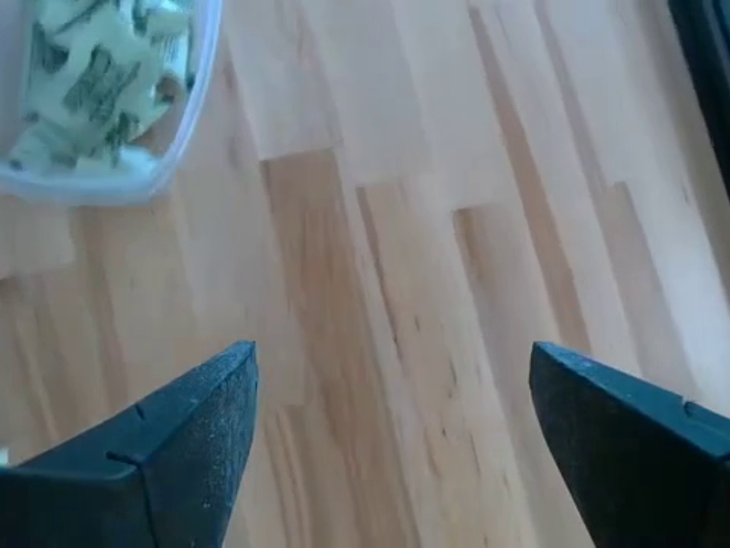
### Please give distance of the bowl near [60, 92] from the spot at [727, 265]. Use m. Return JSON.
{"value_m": 0.365}

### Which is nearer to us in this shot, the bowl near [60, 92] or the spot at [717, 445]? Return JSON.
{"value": "spot at [717, 445]"}

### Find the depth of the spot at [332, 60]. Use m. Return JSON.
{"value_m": 0.254}

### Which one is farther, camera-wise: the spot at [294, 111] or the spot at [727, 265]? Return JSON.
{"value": "spot at [727, 265]"}

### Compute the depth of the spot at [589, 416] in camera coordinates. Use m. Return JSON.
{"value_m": 0.085}

